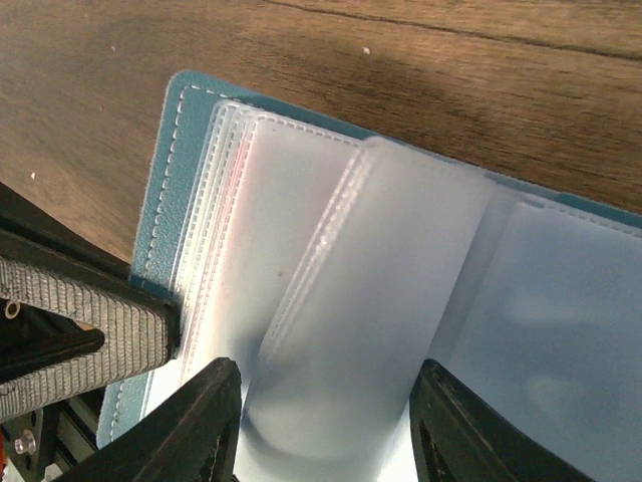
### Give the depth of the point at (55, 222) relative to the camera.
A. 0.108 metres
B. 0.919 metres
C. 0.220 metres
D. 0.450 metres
A

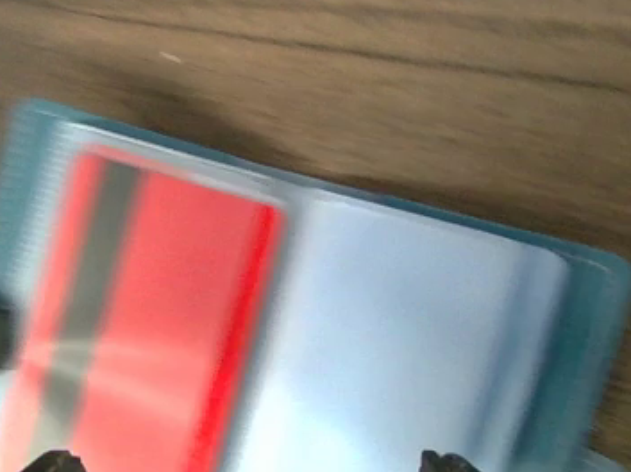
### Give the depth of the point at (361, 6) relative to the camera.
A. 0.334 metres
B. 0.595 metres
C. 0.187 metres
C

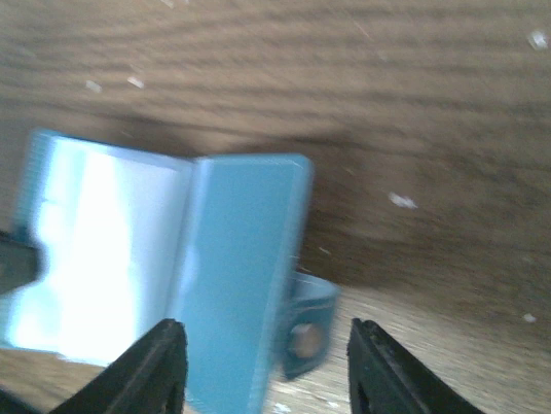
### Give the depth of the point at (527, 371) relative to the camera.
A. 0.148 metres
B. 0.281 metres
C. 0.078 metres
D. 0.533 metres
A

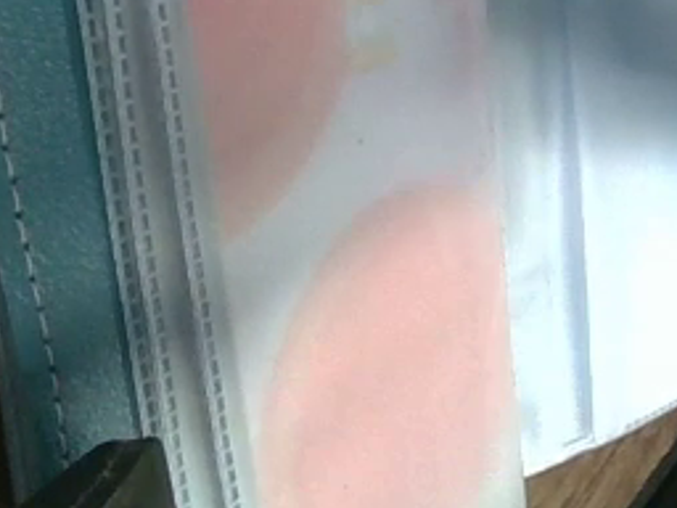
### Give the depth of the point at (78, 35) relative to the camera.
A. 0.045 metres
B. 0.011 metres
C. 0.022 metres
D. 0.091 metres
D

